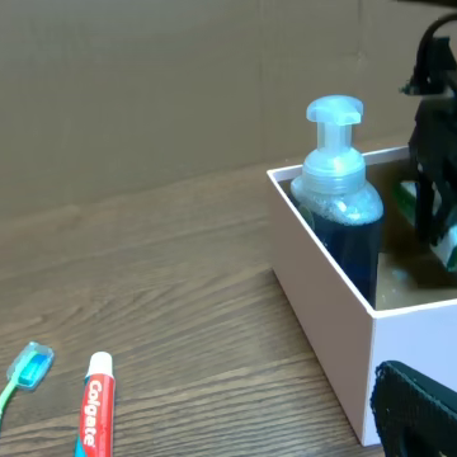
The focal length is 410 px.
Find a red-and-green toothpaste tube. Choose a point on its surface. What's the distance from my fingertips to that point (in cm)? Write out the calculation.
Where the fingertips would meet: at (173, 376), depth ~ 9.5 cm
Red-and-green toothpaste tube: at (93, 425), depth ~ 26.1 cm
Forward = object depth - fingertip depth = 26.1 - 9.5 = 16.6 cm
Right of the fingertips ~ -5.3 cm
Down from the fingertips ~ 9.1 cm
Distance = sqrt(forward**2 + right**2 + down**2) = sqrt(16.6**2 + (-5.3)**2 + 9.1**2) = 19.7 cm
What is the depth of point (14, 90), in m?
0.52
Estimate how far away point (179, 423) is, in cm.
27.3
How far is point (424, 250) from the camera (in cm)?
37.7
